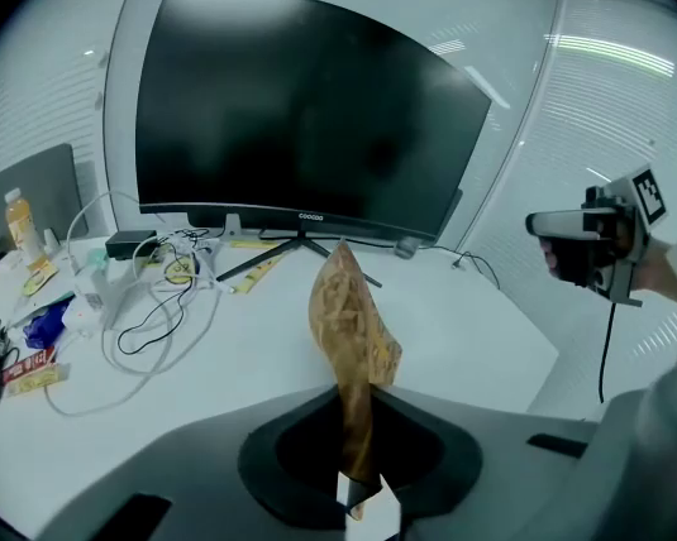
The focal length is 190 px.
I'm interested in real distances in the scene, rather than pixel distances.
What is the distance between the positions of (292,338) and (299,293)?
0.094 m

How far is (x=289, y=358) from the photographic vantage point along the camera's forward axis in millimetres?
229

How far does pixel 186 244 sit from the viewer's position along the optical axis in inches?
12.85

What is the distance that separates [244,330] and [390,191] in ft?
1.134

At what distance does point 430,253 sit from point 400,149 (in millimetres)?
476

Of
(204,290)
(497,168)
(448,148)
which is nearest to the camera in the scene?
(204,290)

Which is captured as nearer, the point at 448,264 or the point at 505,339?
the point at 505,339

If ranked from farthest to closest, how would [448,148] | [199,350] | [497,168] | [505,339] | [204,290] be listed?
[497,168] → [505,339] → [448,148] → [204,290] → [199,350]

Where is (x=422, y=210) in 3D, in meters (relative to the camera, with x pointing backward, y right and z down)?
(-0.392, 0.181, -0.136)

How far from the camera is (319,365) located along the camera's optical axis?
230 millimetres

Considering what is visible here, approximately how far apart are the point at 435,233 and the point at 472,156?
41.7 cm

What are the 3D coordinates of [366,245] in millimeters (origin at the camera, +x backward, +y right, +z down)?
(-574, 84, -76)

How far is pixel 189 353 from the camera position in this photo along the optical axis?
0.196m

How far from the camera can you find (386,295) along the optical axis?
0.393 m

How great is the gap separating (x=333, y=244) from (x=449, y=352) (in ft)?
1.247

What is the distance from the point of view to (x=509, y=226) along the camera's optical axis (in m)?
0.615

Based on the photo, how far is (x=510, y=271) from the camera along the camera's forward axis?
61.1 centimetres

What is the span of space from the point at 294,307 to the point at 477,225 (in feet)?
2.864

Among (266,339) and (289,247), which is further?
(289,247)

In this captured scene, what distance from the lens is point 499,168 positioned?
1.979 ft

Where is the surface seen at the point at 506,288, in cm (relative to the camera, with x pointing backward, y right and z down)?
(-62.1, 69.8, 6.1)

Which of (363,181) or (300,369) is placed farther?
(363,181)

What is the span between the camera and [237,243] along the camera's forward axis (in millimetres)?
410
